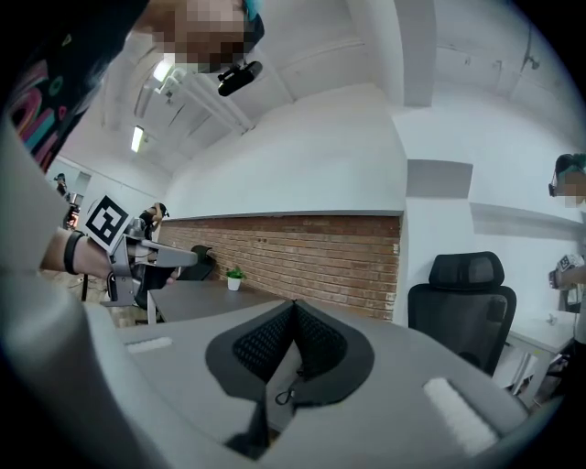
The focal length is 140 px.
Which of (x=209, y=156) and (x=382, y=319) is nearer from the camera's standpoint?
(x=382, y=319)

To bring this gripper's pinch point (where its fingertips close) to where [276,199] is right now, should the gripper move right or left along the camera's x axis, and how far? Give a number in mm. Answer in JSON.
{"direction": "left", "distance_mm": 151}

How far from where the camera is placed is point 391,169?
0.75 metres

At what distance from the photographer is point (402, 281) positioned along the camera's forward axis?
62.0 centimetres

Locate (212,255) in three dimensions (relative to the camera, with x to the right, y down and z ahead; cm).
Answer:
(-99.2, 28.5, 150.6)

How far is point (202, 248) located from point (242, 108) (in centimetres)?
209.6

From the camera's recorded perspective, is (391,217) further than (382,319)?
Yes

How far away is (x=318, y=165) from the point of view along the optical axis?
101.0 centimetres

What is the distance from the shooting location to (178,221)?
2.34m

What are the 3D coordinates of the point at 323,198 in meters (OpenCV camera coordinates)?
(0.195, -0.228, 0.923)

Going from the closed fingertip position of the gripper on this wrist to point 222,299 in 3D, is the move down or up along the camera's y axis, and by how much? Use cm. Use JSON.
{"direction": "down", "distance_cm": 35.1}

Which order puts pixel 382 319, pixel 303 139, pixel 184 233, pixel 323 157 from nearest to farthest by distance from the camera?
pixel 382 319
pixel 323 157
pixel 303 139
pixel 184 233

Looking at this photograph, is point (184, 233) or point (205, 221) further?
point (184, 233)

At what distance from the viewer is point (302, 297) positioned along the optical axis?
945 millimetres

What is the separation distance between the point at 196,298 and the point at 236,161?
1.59 m

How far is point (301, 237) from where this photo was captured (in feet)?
3.50

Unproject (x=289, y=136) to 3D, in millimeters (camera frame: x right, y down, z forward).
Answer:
(-57, -987, 1260)

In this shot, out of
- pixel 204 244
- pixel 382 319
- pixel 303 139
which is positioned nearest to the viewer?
pixel 382 319

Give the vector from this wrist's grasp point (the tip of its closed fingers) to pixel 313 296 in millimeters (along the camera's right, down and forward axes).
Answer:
(136, 404, 807)

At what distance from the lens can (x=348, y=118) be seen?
998 mm

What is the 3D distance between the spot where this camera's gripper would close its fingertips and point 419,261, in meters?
0.77

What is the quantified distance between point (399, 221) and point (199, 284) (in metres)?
1.48

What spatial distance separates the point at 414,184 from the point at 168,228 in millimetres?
4186

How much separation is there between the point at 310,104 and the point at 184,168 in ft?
11.29

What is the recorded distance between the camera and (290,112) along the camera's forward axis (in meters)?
1.40

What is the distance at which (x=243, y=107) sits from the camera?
5.255 ft

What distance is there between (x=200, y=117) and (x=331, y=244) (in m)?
2.91
